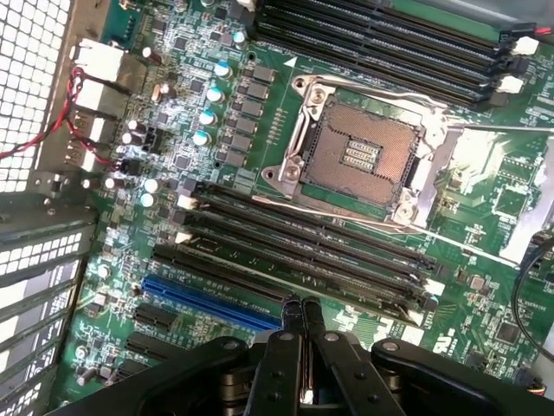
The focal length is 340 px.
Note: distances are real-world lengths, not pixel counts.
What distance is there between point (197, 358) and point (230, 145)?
0.445 ft

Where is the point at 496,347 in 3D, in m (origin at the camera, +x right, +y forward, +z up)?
(0.133, 0.204, -0.082)

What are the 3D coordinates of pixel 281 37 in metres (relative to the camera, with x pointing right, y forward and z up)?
(0.003, 0.193, 0.099)

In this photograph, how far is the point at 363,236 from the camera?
0.201 m

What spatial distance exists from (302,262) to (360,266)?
0.114 ft

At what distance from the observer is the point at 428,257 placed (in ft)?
0.634

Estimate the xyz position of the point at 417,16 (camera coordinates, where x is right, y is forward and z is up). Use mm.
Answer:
(79, 188, 108)

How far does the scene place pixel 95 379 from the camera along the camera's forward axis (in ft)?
0.739

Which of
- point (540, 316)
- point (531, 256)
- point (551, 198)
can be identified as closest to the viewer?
point (551, 198)

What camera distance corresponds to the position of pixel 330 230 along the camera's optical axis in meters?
0.200

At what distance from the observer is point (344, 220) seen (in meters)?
0.203

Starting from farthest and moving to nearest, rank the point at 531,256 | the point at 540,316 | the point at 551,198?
the point at 540,316 → the point at 531,256 → the point at 551,198

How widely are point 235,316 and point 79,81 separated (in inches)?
6.18

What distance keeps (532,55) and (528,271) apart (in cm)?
12.2

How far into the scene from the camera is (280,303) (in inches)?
8.27

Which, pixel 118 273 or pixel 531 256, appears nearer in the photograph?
pixel 531 256

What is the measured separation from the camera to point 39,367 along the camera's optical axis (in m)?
0.208

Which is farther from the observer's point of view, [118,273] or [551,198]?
[118,273]

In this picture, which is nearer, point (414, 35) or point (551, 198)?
point (551, 198)

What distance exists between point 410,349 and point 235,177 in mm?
138

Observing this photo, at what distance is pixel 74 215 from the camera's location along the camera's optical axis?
0.200 metres

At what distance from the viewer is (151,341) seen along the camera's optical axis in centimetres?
21.7

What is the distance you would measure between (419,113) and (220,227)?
0.435ft
